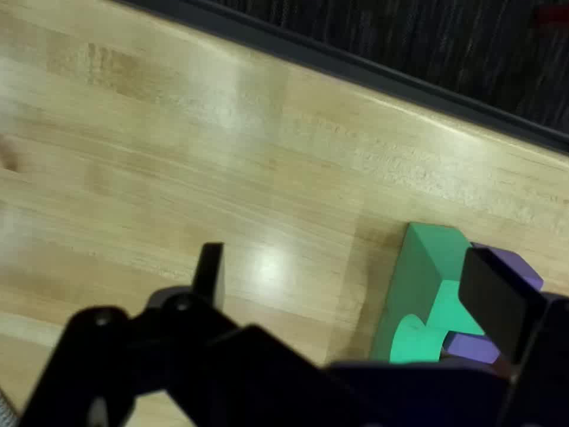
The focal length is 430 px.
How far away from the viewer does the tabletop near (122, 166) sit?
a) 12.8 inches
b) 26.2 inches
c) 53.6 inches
a)

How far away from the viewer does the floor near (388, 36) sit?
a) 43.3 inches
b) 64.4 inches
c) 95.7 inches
a)

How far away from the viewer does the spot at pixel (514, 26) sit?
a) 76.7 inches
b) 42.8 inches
b)

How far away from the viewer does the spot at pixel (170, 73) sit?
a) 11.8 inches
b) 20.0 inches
a)

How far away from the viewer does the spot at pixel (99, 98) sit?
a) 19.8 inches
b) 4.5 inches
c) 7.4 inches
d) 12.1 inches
d)

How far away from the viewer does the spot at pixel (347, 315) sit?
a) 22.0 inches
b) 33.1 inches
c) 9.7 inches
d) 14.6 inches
d)

